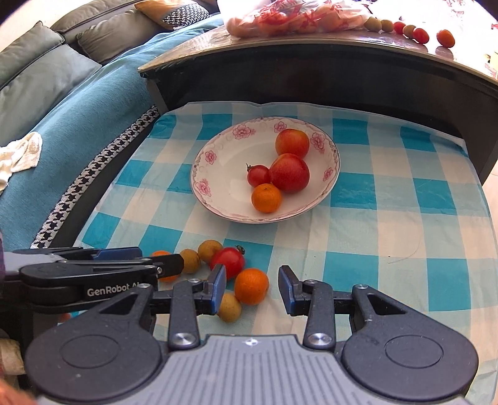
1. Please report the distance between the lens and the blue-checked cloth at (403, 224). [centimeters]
22 cm, roughly.
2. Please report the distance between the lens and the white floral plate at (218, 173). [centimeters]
31 cm, roughly.
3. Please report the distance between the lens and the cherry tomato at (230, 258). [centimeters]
22 cm, roughly.
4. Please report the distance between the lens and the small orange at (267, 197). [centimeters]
25 cm, roughly.
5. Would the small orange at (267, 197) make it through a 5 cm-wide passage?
Yes.
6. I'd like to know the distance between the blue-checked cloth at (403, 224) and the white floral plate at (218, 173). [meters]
Roughly 0.24 m.
